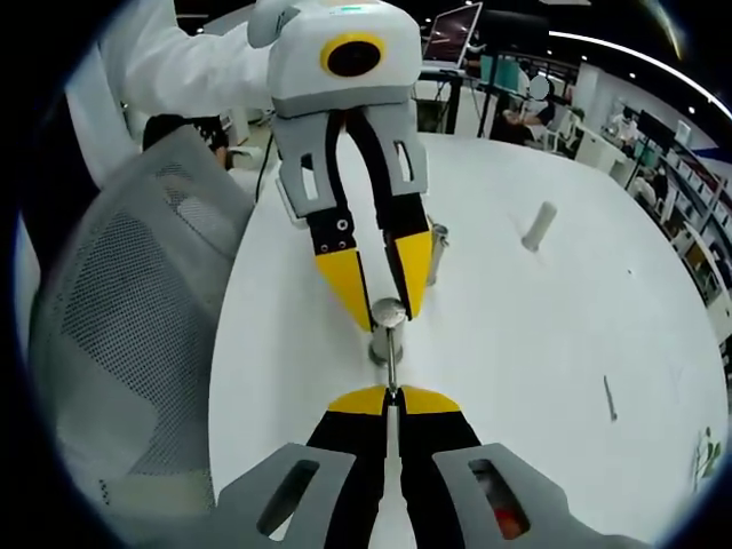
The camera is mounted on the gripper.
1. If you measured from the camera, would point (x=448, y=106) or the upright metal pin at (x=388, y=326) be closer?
the upright metal pin at (x=388, y=326)
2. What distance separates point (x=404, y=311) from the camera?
13.4 cm
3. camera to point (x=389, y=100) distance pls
10.9 cm
